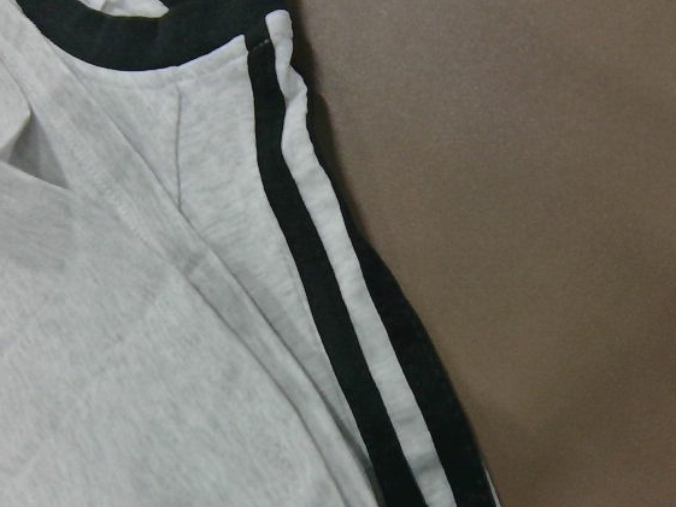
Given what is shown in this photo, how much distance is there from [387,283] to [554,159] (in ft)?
0.195

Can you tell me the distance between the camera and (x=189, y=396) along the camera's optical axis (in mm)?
187

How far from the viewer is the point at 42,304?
0.704 ft

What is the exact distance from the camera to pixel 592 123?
15.0 cm

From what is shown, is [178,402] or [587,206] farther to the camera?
[178,402]

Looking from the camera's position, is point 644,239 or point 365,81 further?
point 365,81

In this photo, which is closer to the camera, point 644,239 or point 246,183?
point 644,239

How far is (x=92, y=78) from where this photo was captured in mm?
214

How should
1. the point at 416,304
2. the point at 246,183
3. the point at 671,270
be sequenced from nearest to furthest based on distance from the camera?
the point at 671,270
the point at 416,304
the point at 246,183

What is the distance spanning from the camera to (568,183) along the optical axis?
15.2cm

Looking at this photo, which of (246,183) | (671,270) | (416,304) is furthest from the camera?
(246,183)

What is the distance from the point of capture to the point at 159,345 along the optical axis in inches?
7.61

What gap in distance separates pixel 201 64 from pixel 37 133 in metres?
0.076

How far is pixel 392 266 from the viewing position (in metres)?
0.168

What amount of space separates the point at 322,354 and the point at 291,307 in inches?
0.71

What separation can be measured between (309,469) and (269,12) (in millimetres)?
147

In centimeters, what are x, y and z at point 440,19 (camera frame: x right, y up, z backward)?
(3.1, 7.1, -16.8)

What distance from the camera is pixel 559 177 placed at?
0.500ft

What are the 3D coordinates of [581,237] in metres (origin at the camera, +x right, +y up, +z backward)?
(0.066, 0.004, -0.149)

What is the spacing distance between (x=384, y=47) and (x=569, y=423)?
0.123 m

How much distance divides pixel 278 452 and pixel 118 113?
0.134 meters

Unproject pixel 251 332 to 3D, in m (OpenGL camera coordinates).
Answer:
(-0.028, -0.026, -0.182)

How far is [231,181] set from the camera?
189 mm
